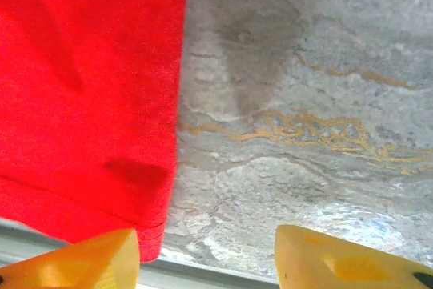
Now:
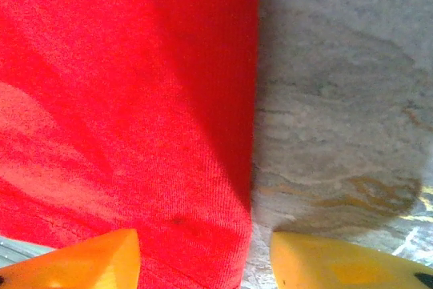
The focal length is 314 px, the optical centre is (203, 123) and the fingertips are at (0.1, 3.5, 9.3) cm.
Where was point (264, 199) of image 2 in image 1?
[193, 139]
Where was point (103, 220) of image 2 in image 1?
[37, 174]
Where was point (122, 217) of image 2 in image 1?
[56, 167]
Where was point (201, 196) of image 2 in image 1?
[134, 136]
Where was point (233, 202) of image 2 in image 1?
[167, 142]
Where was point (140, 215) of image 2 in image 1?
[75, 163]
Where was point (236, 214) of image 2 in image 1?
[166, 154]
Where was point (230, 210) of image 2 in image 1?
[161, 151]
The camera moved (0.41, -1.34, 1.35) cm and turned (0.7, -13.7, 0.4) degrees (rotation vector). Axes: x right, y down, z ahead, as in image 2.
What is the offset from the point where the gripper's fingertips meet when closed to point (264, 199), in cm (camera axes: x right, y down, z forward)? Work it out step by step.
Same point in image 1: (193, 139)
Lens distortion: small
Corrected for the turn = (193, 139) rotated by (-0.7, 13.7, -0.4) degrees = (269, 143)
Disparity in y = 143 - 199 = -56 px
Pixels from centre = 143 - 123 = 20 px
Depth = (focal length * move down - pixels from centre * move ahead) / disparity = (314 * (-1.34) - 20 * 1.35) / (-56) = (-420.76 - 27) / (-56) = -447.76 / (-56) = 8.0 cm
Right of the camera = (x - centre x) * depth / focal length = (264 - 203) * 8.0 / 314 = 1.6 cm
Down from the camera = (y - centre y) * depth / focal length = (199 - 123) * 8.0 / 314 = 1.9 cm
From the fingertips = (right, down, depth) - fingertips = (1.6, 1.9, 8.0) - (0.1, 3.5, 9.3) = (1.5, -1.6, -1.3) cm
If I closed now, would that point be between the fingertips? no
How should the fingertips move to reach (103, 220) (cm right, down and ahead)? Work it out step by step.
Same point in image 1: (37, 174)
Lens distortion: small
Corrected for the turn = (37, 174) rotated by (-0.7, 13.7, -0.4) degrees = (124, 174)
Disparity in y = 174 - 220 = -46 px
Pixels from centre = 174 - 123 = 51 px
Depth = (focal length * move down - pixels from centre * move ahead) / disparity = (314 * (-1.34) - 51 * 1.35) / (-46) = (-420.76 - 68.85) / (-46) = -489.61 / (-46) = 10.6 cm
Right of the camera = (x - centre x) * depth / focal length = (103 - 203) * 10.6 / 314 = -3.4 cm
Down from the camera = (y - centre y) * depth / focal length = (220 - 123) * 10.6 / 314 = 3.3 cm
From the fingertips = (right, down, depth) - fingertips = (-3.4, 3.3, 10.6) - (0.1, 3.5, 9.3) = (-3.5, -0.2, 1.3) cm
If I closed now, would that point be between the fingertips? maybe
